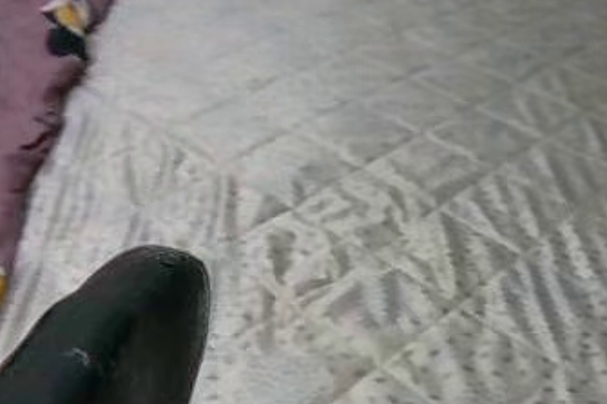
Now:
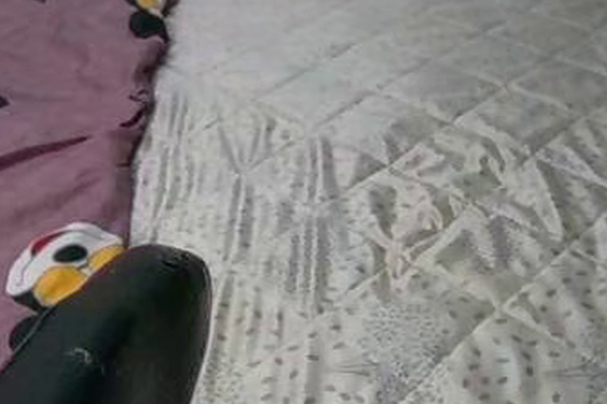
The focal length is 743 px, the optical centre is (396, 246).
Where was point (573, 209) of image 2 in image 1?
[469, 266]
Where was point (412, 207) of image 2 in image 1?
[309, 254]
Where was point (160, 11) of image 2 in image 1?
[82, 29]
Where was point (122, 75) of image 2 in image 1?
[30, 94]
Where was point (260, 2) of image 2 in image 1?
[187, 27]
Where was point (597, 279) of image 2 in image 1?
[481, 341]
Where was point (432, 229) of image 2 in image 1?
[326, 278]
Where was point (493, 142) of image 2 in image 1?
[400, 191]
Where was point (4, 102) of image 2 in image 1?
out of view
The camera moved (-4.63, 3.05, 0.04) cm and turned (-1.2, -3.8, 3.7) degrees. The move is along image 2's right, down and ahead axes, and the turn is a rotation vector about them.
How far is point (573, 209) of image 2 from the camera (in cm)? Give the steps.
Match in image 1: (469, 266)
Lens distortion: small
With the camera's turn undone = (469, 266) rotated by (1.2, 3.8, -3.7) degrees = (520, 244)
Parallax in x = 520 - 573 = -53 px
Pixels from centre = 520 - 396 = 124 px
Depth = (focal length * move right - pixels from centre * move ahead) / parallax = (743 * (-4.63) - 124 * 0.04) / (-53) = (-3440.09 - 4.96) / (-53) = -3445.05 / (-53) = 65.0 cm
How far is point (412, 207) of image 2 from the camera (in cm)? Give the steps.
Match in image 1: (309, 254)
Lens distortion: small
With the camera's turn undone = (309, 254) rotated by (1.2, 3.8, -3.7) degrees = (359, 242)
Parallax in x = 359 - 412 = -53 px
Pixels from centre = 359 - 396 = -37 px
Depth = (focal length * move right - pixels from centre * move ahead) / parallax = (743 * (-4.63) - (-37) * 0.04) / (-53) = (-3440.09 - (-1.48)) / (-53) = -3438.61 / (-53) = 64.9 cm
